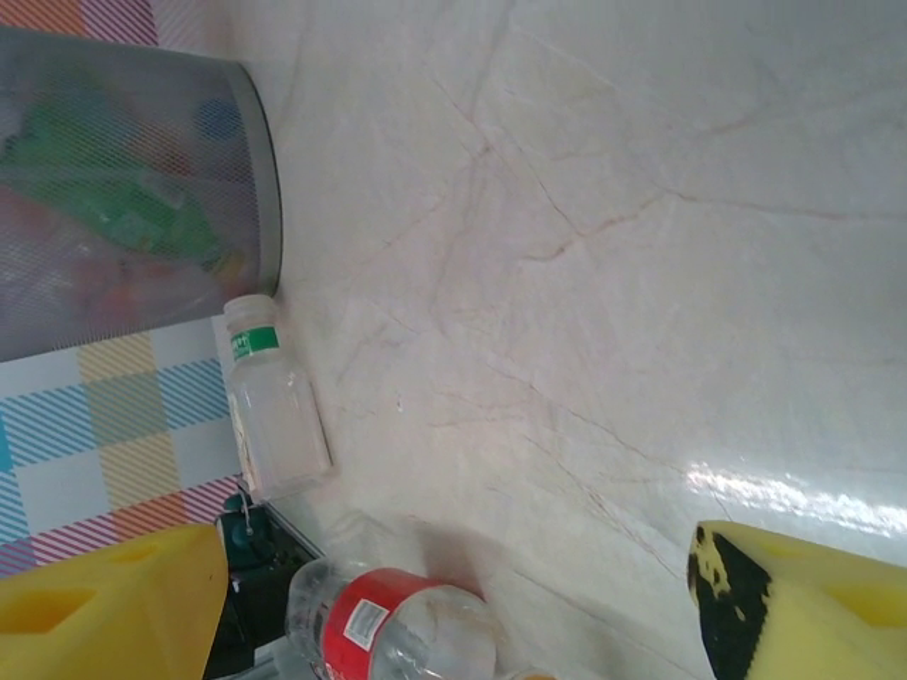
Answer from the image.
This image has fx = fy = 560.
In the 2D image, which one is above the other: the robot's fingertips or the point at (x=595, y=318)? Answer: the point at (x=595, y=318)
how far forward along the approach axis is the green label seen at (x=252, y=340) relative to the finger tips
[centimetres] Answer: 32.2 centimeters
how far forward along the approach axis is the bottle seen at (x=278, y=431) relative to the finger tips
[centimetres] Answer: 27.6 centimeters
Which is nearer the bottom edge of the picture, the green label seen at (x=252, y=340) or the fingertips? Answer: the fingertips
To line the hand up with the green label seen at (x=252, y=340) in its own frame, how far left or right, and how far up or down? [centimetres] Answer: left 15.5 centimeters, down 11.9 centimeters
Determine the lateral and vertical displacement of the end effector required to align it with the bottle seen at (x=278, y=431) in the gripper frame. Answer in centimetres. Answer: left 12.9 centimeters, down 17.2 centimeters
